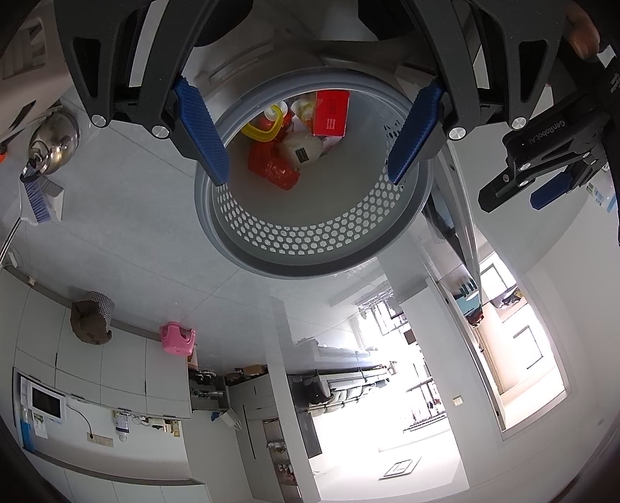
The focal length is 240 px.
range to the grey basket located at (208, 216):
21 cm
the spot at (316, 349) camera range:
304 cm
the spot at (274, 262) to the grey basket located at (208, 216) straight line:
12 cm
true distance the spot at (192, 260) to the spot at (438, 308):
220 cm
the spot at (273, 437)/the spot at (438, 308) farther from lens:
the spot at (273, 437)
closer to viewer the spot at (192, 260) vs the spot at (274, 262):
the spot at (274, 262)
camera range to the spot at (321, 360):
353 cm
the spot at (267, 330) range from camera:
219 cm
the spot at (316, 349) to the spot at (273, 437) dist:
153 cm
